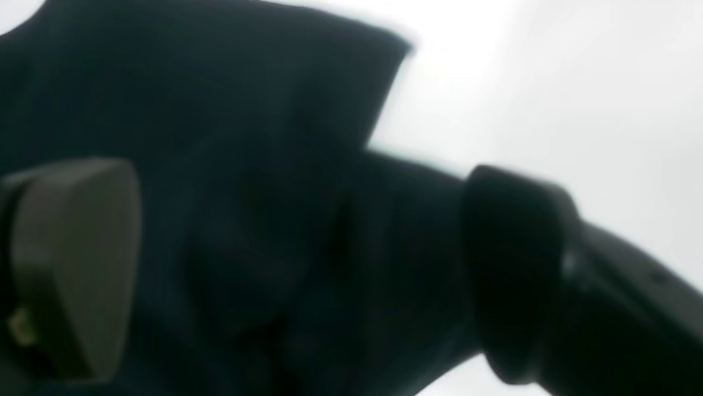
(1) depth of point (355, 207)
In metres, please. Just the number.
Solution: 0.232
(2) depth of point (668, 172)
In metres, please. Just the number.
Solution: 0.220
(3) depth of point (371, 343)
In metres, please. Just the number.
Solution: 0.225
(4) depth of point (644, 134)
In metres, please. Just the number.
Solution: 0.223
(5) depth of point (251, 90)
In metres, please. Just the number.
Solution: 0.245
(6) depth of point (260, 163)
In metres, please. Just the number.
Solution: 0.240
(7) What distance is point (231, 301) from the camera at in metres? Just the number.
Solution: 0.235
(8) Estimate how far point (644, 134) lies from point (251, 90) in the physical scene. In metres, please. Just the number.
Solution: 0.167
